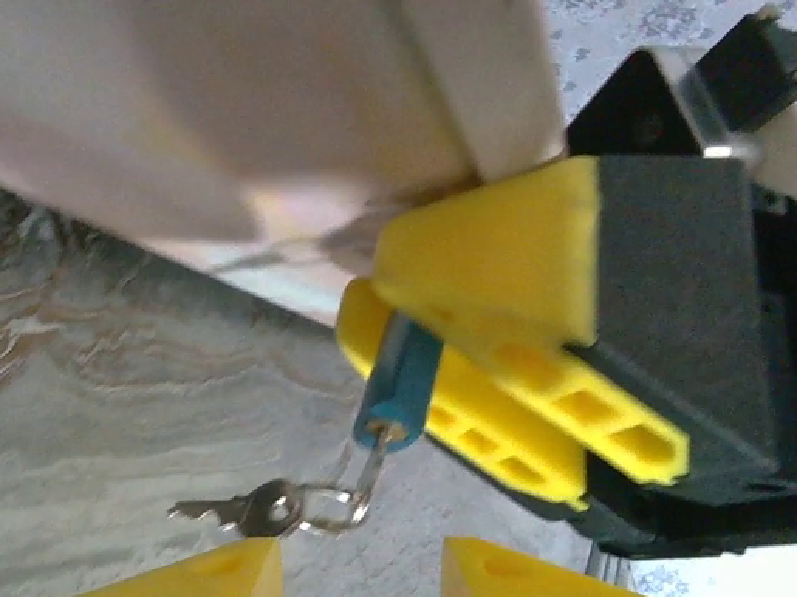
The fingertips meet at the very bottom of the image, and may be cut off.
What's the hand-relative offset to the padlock located at (401, 385)? Answer in a sentence.
Answer: Using the gripper's own axes, the move from the fingertips to the padlock located at (401, 385) is 0.7 cm to the right, 1.9 cm up and 2.3 cm forward.
